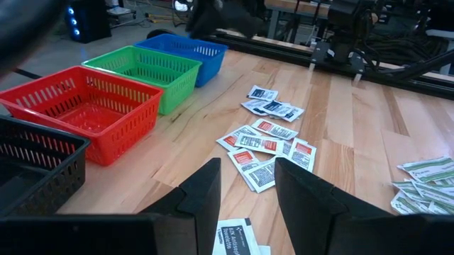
how far the white alcohol packet at <262, 125> from gripper fingers
Answer in cm. Reply in plain English.
=> Distance from the fingertips to the white alcohol packet at <262, 125>: 24.7cm.
